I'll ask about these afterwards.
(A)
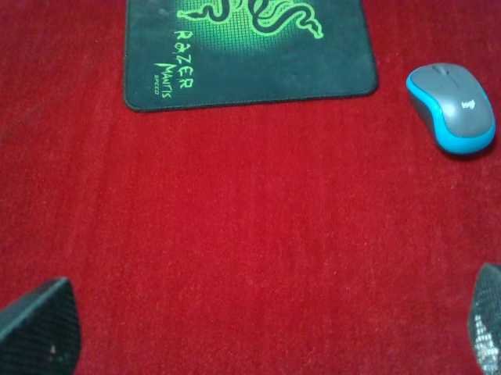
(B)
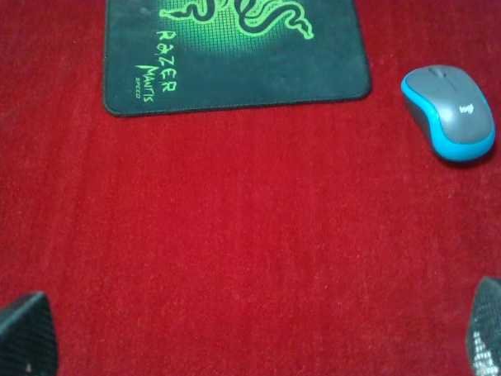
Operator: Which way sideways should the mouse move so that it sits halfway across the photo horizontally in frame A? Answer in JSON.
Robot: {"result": "left"}
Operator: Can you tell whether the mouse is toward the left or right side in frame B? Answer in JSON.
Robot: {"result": "right"}
